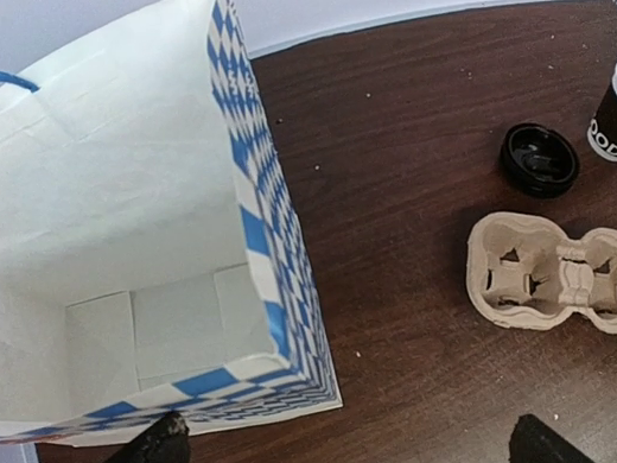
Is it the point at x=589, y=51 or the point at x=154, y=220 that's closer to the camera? the point at x=154, y=220
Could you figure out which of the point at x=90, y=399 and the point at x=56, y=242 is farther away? the point at x=90, y=399
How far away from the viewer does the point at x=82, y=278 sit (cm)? about 33.2 cm
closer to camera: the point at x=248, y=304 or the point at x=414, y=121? the point at x=248, y=304
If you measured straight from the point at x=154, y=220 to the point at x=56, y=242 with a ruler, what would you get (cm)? about 8.2 cm
